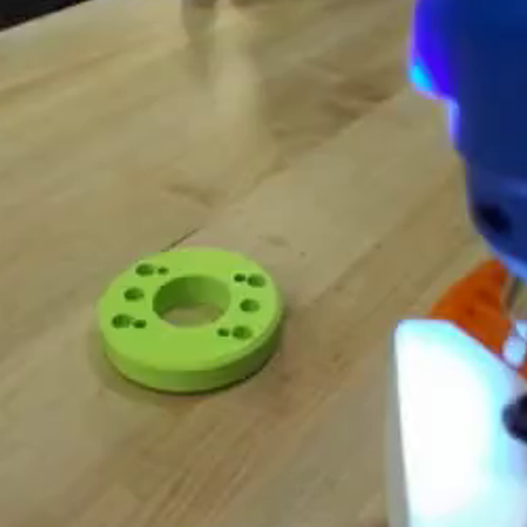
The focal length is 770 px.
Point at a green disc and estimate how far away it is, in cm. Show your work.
Pixel: (191, 307)
Opposite edges: (105, 341), (279, 298)
Size in pixels = √((279 - 105)² + (341 - 298)²) = 179 px
True size ≈ 8.6 cm
Distance from the camera = focal length · true size / size in pixels = 770 · 8.6 / 179 = 37.0 cm
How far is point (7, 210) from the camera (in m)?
0.465
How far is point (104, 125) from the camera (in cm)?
55.0
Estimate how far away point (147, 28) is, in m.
0.686
